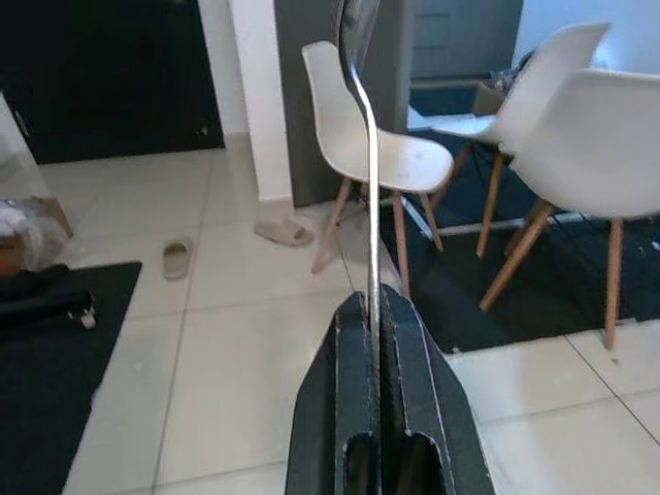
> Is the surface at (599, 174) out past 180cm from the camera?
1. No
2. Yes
1. No
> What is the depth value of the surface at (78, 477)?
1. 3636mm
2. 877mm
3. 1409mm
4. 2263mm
2. 877mm
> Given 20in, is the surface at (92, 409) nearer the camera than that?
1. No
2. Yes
1. No
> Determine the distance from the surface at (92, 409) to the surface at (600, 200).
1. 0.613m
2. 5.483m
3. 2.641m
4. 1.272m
4. 1.272m
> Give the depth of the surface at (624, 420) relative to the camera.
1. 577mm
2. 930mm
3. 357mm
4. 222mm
2. 930mm
